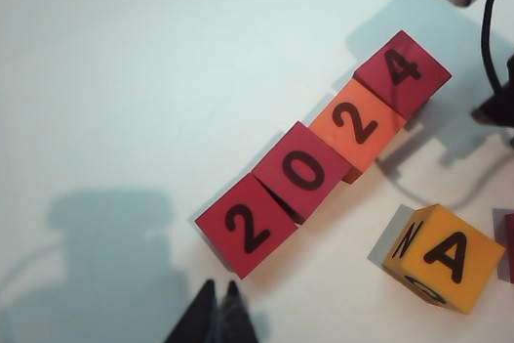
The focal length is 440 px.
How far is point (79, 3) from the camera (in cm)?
40.8
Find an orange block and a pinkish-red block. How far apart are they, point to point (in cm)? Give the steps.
Orange block: at (357, 124), depth ≈ 31.4 cm
Pinkish-red block: at (401, 74), depth ≈ 32.0 cm
Offset in the image plane ≈ 4.9 cm
Depth offset = 32.0 - 31.4 = 0.6 cm
Total distance = sqrt(offset in the image plane^2 + depth offset^2) = sqrt(4.9^2 + 0.6^2) = 4.9 cm
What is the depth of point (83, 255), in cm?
34.5
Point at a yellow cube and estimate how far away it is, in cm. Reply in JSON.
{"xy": [442, 258], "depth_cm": 28.9}
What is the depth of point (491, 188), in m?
0.350
